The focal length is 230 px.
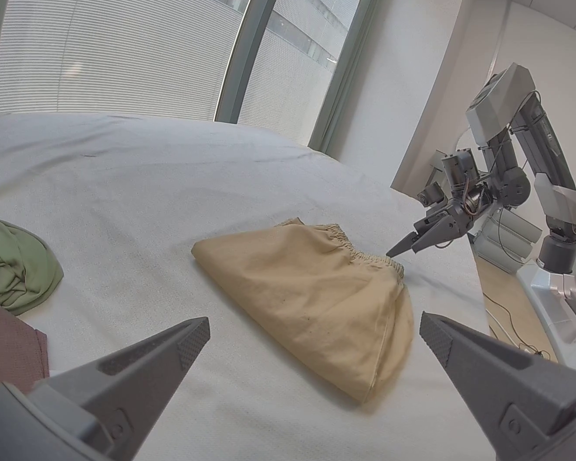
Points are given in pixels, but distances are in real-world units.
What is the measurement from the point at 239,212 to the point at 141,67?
113.1cm

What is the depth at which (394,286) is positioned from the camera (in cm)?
28.4

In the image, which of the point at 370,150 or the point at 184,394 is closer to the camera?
the point at 184,394

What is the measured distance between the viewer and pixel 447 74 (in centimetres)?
162.6

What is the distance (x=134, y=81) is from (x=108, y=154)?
0.822m

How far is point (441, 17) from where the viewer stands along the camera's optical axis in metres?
1.173

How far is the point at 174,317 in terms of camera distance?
0.211 meters

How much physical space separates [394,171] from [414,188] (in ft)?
2.254

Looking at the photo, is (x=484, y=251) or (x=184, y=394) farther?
(x=484, y=251)

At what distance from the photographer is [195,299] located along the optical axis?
23.7cm

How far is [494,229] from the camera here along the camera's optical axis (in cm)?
171.7

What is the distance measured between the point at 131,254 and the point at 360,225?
0.471 m

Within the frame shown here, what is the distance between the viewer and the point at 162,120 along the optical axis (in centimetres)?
91.4

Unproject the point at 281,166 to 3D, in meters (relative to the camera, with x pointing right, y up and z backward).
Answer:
(-0.026, 0.226, -0.783)

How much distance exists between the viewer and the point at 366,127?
1.894 metres

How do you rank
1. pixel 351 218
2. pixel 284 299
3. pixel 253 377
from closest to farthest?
pixel 253 377, pixel 284 299, pixel 351 218

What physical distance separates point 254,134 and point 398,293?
3.774 ft

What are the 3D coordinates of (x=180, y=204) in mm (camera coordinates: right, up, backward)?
(-189, 43, -377)

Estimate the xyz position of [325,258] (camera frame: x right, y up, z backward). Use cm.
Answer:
(5.8, -4.4, -35.0)

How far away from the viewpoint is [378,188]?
96.8cm

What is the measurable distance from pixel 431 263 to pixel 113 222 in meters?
0.625

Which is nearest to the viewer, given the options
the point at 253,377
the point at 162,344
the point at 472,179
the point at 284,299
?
the point at 162,344

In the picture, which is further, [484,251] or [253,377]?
[484,251]
